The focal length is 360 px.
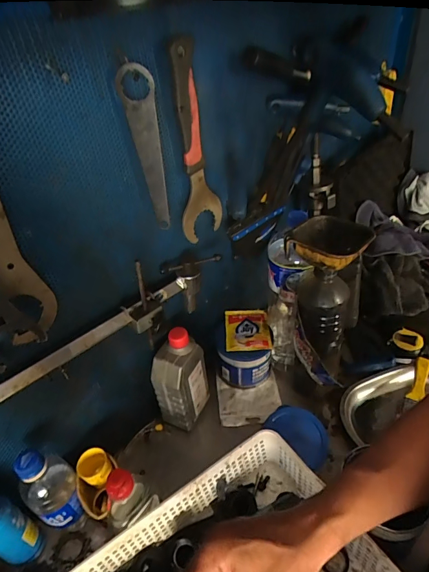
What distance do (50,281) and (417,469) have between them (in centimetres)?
42.4

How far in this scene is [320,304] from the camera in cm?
51.1

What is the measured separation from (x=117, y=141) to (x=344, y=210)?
0.536 m

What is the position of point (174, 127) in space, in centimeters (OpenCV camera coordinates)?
(-5.0, -19.6, 44.9)

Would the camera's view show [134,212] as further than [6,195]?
Yes

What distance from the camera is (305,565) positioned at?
0.284 metres

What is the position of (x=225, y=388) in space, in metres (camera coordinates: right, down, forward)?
(0.020, 0.192, 0.678)

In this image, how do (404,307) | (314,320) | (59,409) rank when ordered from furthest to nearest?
1. (404,307)
2. (314,320)
3. (59,409)

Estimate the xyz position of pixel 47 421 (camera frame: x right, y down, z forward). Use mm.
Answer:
(-218, 177, 474)

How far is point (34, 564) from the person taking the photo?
489 mm

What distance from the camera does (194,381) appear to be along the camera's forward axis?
1.875 ft

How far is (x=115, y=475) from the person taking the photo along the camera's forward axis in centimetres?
41.7

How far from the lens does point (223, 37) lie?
0.404m

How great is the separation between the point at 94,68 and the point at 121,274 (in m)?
0.234

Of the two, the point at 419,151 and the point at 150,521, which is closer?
the point at 150,521

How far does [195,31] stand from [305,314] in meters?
0.390

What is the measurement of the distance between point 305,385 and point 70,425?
1.298 feet

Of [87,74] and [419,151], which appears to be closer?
[87,74]

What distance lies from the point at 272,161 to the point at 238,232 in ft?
0.380

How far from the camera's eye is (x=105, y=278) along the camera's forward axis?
469mm

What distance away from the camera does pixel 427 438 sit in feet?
1.153

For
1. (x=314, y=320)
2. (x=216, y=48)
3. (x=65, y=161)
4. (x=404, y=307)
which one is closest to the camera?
(x=65, y=161)

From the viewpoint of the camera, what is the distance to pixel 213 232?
0.563m
